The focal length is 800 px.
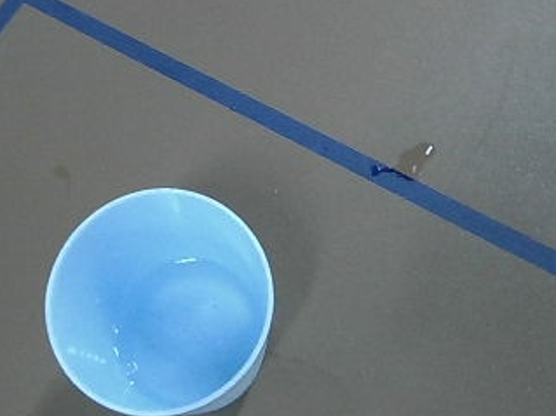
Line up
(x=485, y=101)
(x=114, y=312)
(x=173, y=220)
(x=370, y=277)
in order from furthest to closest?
(x=485, y=101), (x=370, y=277), (x=114, y=312), (x=173, y=220)

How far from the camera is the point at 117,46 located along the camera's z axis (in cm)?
39.6

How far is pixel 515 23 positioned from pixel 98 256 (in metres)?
0.227

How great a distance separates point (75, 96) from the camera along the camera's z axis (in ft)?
1.275

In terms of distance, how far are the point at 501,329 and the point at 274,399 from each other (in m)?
0.097

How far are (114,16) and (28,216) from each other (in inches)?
4.43

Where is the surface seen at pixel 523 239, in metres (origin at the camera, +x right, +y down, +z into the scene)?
(0.104, 0.013, 0.351)

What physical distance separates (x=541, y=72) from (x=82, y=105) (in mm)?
217

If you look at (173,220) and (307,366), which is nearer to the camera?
(173,220)

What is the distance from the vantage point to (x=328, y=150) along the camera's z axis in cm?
37.0

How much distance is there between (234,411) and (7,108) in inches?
7.26

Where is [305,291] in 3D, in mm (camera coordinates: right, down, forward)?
(12, 36, 349)

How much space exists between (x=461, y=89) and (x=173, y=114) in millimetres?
135

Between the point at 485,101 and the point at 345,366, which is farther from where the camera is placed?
the point at 485,101

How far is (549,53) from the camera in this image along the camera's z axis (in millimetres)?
381

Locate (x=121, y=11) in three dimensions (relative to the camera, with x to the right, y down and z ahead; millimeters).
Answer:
(-80, -101, 404)

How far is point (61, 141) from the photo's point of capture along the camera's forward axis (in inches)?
14.98

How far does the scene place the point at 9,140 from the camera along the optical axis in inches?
15.07

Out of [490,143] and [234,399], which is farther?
[490,143]

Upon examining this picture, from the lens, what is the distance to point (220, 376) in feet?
1.088

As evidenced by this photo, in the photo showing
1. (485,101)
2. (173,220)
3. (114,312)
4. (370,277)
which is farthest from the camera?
(485,101)

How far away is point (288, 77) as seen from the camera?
1.262ft

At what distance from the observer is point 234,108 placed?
38.0 centimetres
